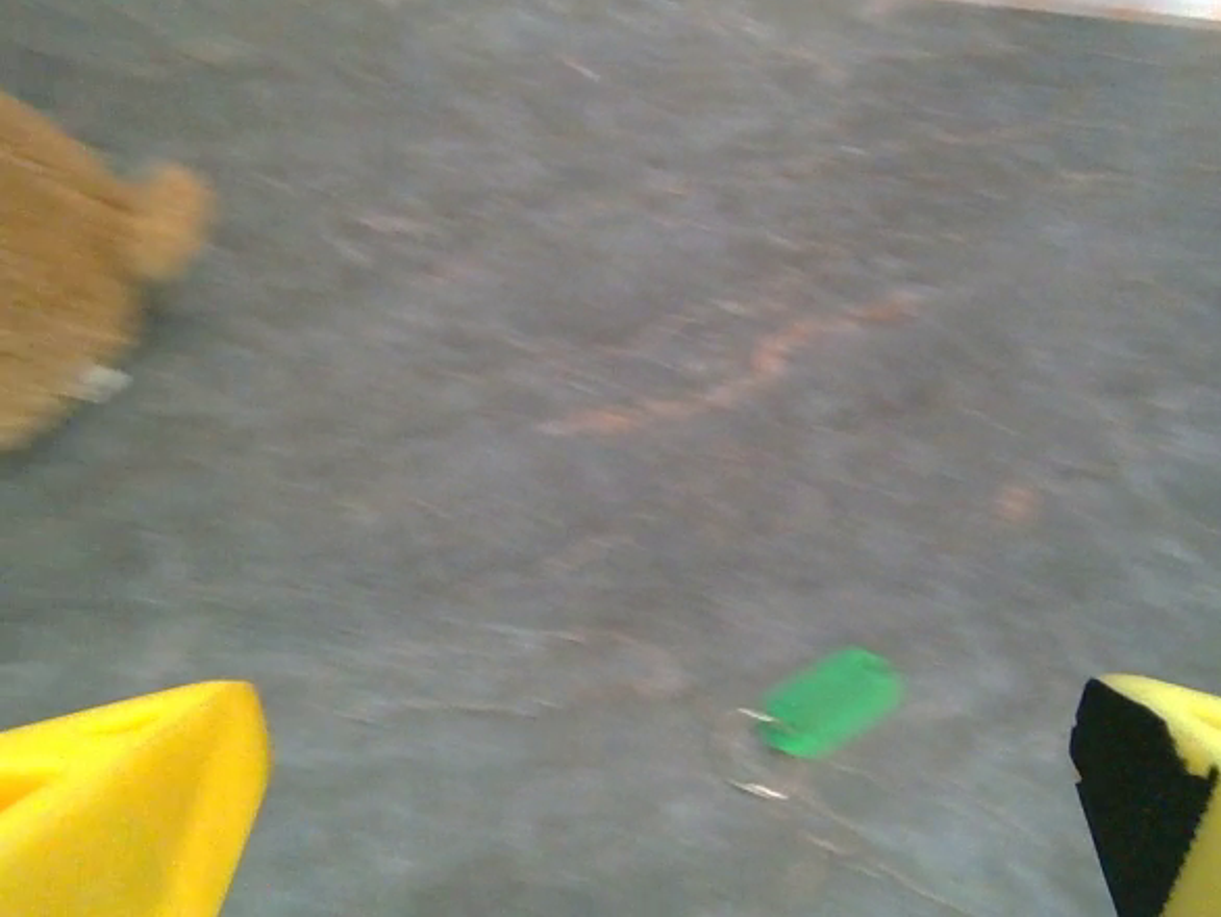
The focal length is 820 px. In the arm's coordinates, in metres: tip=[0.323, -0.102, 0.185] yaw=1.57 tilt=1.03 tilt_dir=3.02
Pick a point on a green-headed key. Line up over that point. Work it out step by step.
Green-headed key: at (830, 701)
Spot straight below the gripper: (558, 850)
Gap right in the picture ≈ 0.087 m
Gap up in the picture ≈ 0.045 m
Picture right, in the arm's axes = (cos(yaw), sin(yaw)) = (cos(1.57), sin(1.57)) = (0.001, 1.000)
Picture up, in the arm's axes = (-sin(yaw), cos(yaw)) = (-1.000, 0.001)
Move = gap right × picture right + gap up × picture up = 0.087 × (0.001, 1.000) + 0.045 × (-1.000, 0.001) = (-0.045, 0.087) m
New position = tip + move = (0.323, -0.102) + (-0.045, 0.087) = (0.278, -0.015) m
Length of the move = √((-0.045)² + 0.087²) = 0.098 m
Lined up already (within 0.02 m)? 0.098 ≥ 0.02, so no
